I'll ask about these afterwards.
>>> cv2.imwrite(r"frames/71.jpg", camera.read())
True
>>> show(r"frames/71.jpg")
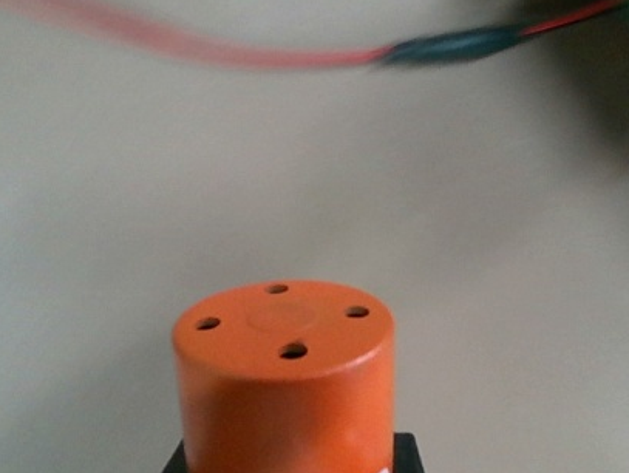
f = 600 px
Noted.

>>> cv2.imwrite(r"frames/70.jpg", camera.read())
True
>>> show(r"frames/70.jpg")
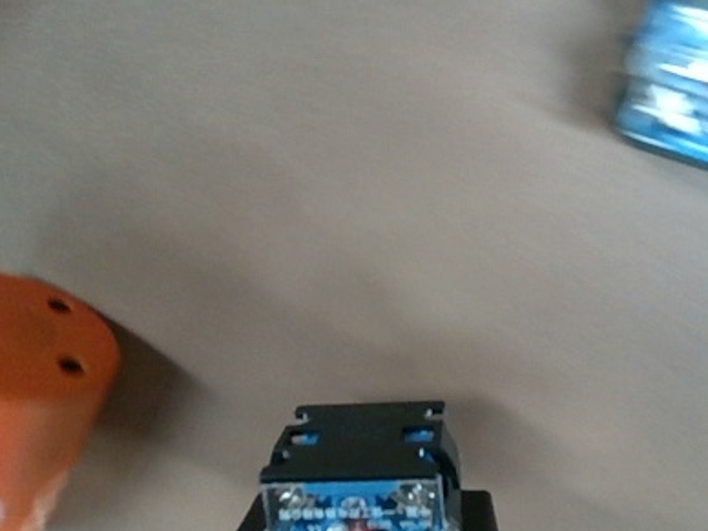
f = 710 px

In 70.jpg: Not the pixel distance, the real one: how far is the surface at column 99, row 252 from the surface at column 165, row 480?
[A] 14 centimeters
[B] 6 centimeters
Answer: [B]
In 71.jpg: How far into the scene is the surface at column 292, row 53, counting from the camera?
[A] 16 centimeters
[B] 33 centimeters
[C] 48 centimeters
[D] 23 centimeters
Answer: [D]
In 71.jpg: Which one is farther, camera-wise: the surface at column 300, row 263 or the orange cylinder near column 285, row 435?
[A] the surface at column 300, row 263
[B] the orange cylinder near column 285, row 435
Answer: [A]
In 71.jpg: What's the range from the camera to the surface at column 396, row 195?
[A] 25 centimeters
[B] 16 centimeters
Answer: [A]
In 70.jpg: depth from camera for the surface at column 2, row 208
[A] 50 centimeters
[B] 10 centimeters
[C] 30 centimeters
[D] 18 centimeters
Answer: [D]
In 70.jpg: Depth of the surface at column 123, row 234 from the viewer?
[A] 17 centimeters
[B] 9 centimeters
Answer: [A]
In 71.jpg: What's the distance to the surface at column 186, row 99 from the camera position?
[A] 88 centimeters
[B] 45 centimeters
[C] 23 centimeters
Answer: [C]
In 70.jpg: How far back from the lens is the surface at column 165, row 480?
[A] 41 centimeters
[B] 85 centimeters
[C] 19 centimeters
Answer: [C]
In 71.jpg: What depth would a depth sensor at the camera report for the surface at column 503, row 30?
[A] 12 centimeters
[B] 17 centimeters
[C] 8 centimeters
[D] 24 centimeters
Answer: [D]
